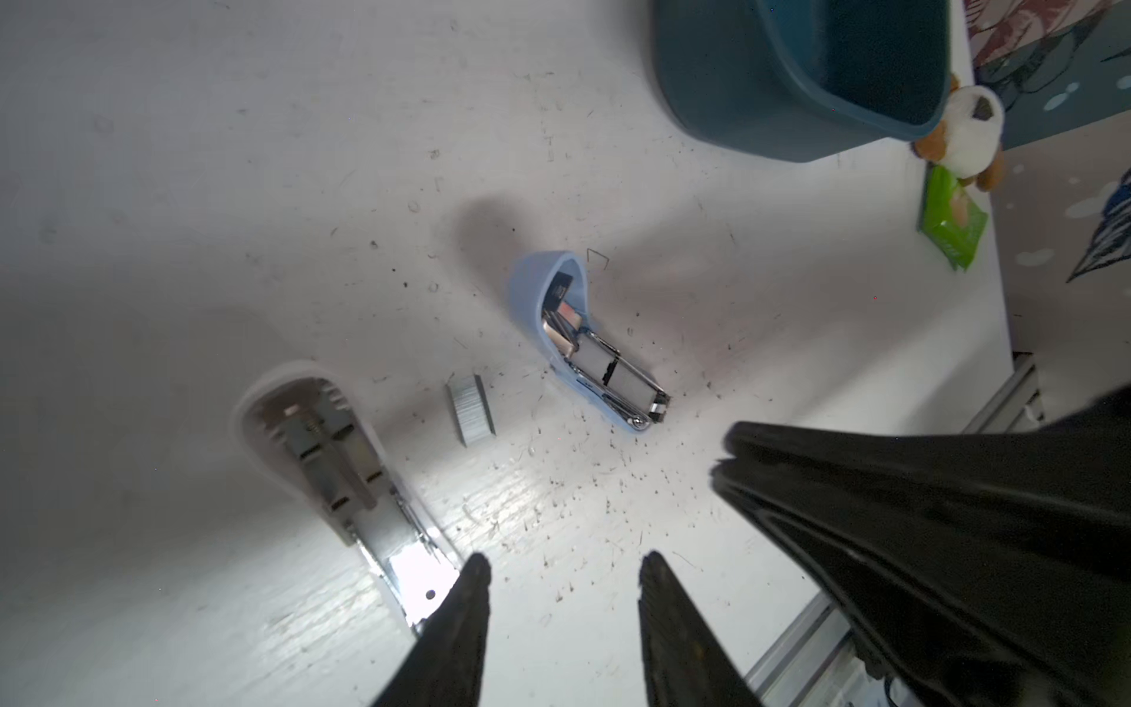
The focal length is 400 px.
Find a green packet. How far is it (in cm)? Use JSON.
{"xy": [952, 222], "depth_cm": 32.8}
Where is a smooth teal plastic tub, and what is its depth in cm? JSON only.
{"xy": [791, 79], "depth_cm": 15.2}
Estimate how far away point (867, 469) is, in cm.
9.1
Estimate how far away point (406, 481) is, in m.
0.148
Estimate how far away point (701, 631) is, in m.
0.069
